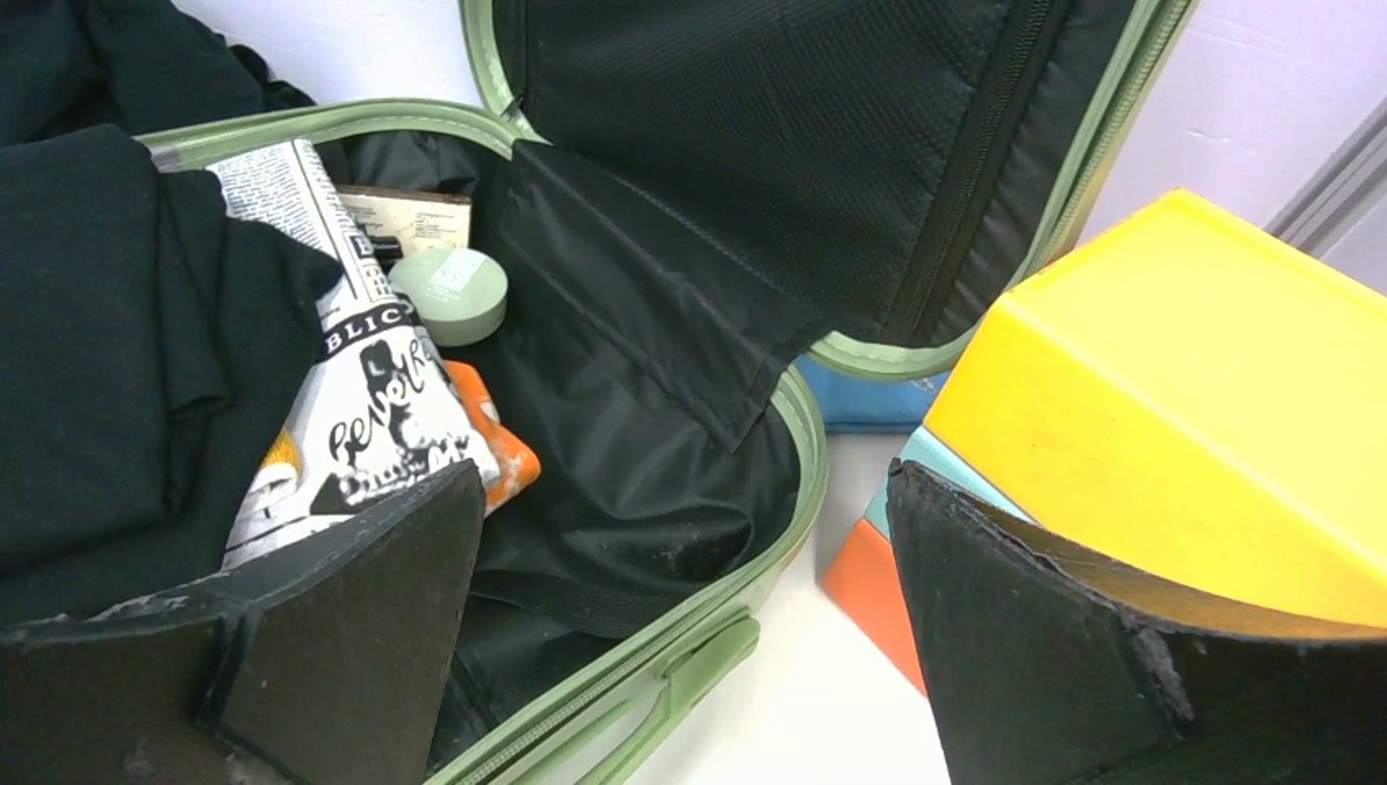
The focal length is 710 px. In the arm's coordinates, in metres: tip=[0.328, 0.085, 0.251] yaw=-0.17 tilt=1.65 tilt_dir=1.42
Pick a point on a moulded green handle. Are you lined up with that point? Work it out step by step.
Moulded green handle: pixel (700, 669)
Going straight down, the gripper lands at: (623, 714)
Gap right in the picture ≈ 0.030 m
Gap up in the picture ≈ 0.022 m
Picture right, in the arm's axes = (cos(yaw), sin(yaw)) = (cos(-0.17), sin(-0.17)) = (0.986, -0.169)
Picture up, in the arm's axes = (-sin(yaw), cos(yaw)) = (0.169, 0.986)
Move = gap right · picture right + gap up · picture up = 0.030 · (0.986, -0.169) + 0.022 · (0.169, 0.986) = (0.033, 0.017) m
Goal = tip + move = (0.328, 0.085) + (0.033, 0.017) = (0.361, 0.102) m
Length of the move = √(0.033² + 0.017²) = 0.037 m
Lined up (within 0.02 m)? 0.037 ≥ 0.02, so no
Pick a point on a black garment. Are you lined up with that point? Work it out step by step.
Black garment: pixel (161, 327)
Going straight down, the gripper lands at: (623, 714)
Gap right in the picture ≈ -0.218 m
Gap up in the picture ≈ 0.144 m
Picture right, in the arm's axes = (cos(yaw), sin(yaw)) = (cos(-0.17), sin(-0.17)) = (0.986, -0.169)
Picture up, in the arm's axes = (-sin(yaw), cos(yaw)) = (0.169, 0.986)
Move = gap right · picture right + gap up · picture up = -0.218 · (0.986, -0.169) + 0.144 · (0.169, 0.986) = (-0.191, 0.179) m
Goal = tip + move = (0.328, 0.085) + (-0.191, 0.179) = (0.137, 0.264) m
Length of the move = √((-0.191)² + 0.179²) = 0.262 m
Lined up (within 0.02 m)? 0.262 ≥ 0.02, so no
